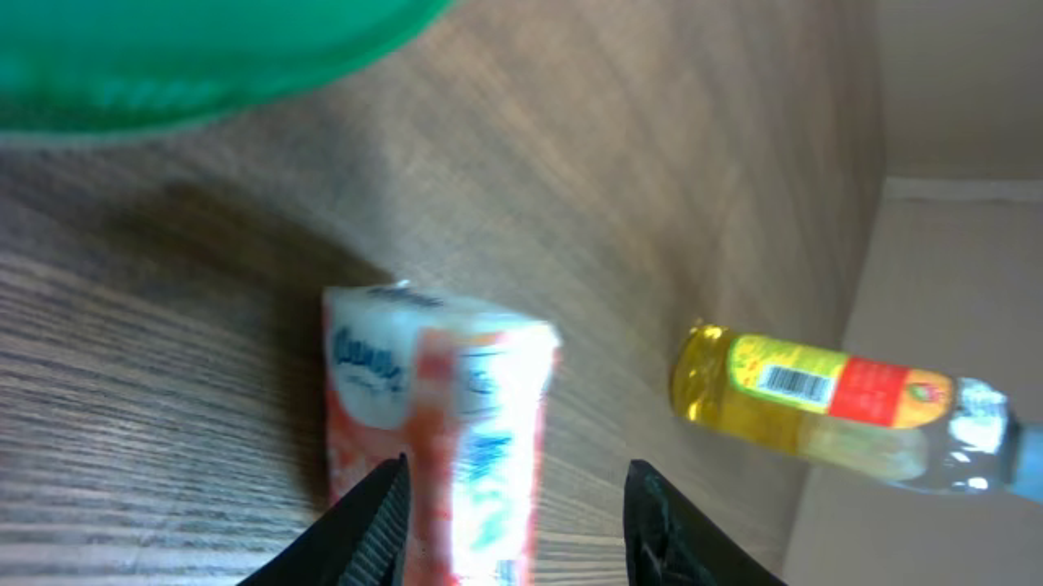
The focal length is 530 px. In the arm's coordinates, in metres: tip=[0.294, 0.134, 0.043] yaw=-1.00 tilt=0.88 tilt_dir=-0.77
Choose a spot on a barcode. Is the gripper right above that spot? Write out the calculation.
Barcode: at (802, 384)
Going straight down, the gripper lands at: (492, 473)
Error right in the picture ≈ 0.200 m
Error up in the picture ≈ -0.046 m (as if seen from straight overhead; perspective puts the point's pixel above the landing spot)
Picture right, in the arm's axes = (cos(yaw), sin(yaw)) = (cos(-1.00), sin(-1.00)) = (0.540, -0.841)
Picture up, in the arm's axes = (-sin(yaw), cos(yaw)) = (0.841, 0.540)
Move = error right × picture right + error up × picture up = 0.200 × (0.540, -0.841) + (-0.046) × (0.841, 0.540) = (0.069, -0.193) m
New position = tip + move = (0.294, 0.134) + (0.069, -0.193) = (0.363, -0.059) m
Distance to move = √(0.069² + (-0.193)²) = 0.205 m
Lined up (within 0.02 m)? 0.205 ≥ 0.02, so no
